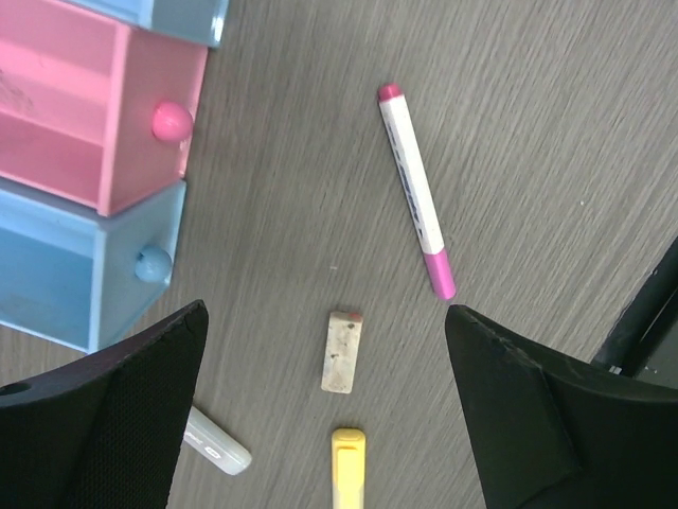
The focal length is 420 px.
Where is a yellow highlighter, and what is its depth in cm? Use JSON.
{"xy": [349, 467], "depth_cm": 29.2}
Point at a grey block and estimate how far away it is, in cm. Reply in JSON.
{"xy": [341, 351], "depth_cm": 26.1}
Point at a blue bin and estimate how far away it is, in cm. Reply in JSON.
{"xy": [64, 287], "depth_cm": 22.5}
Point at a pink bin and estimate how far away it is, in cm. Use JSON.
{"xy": [96, 127], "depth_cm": 23.0}
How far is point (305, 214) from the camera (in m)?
0.242
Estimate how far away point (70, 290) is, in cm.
22.5
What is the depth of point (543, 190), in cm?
22.7
